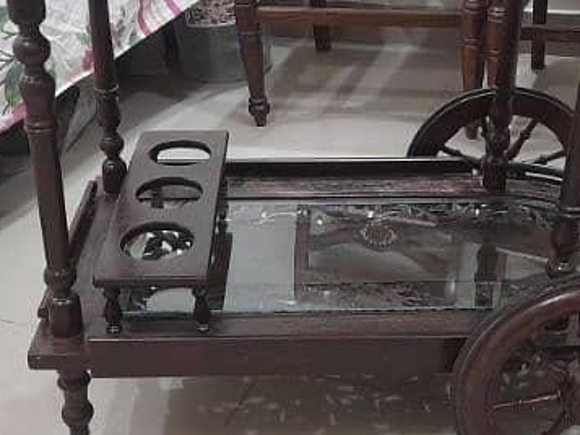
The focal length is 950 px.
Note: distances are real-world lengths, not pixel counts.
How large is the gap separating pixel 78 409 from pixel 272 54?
1.26 m

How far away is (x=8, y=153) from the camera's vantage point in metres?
1.68

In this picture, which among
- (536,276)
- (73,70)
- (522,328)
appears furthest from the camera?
(73,70)

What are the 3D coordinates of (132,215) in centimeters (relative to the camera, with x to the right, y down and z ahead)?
(-16, 0, 102)

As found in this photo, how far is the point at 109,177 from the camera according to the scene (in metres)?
1.18

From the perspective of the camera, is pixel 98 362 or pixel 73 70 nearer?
pixel 98 362

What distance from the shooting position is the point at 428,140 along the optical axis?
4.27 feet

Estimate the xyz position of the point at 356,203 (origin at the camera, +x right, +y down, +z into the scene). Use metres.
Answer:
(0.08, -0.02, 1.20)

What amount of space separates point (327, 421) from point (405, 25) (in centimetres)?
87

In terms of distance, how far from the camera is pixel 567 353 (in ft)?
3.12

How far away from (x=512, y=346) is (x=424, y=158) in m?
0.41

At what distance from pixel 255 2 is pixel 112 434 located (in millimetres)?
921

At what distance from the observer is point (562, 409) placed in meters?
0.93

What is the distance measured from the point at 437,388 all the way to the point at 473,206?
0.75 ft

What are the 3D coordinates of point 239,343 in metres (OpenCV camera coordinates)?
(-0.05, 0.12, 0.95)

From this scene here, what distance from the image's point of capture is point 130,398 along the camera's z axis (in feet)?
3.76

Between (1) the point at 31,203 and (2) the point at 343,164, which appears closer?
(2) the point at 343,164

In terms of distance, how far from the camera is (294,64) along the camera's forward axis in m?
2.10

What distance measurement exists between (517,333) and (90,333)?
0.42 meters

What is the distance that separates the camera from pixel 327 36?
2145mm

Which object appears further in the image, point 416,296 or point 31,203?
point 31,203

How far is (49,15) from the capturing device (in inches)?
56.6

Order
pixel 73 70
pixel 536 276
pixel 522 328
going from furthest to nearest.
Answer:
pixel 73 70 → pixel 536 276 → pixel 522 328
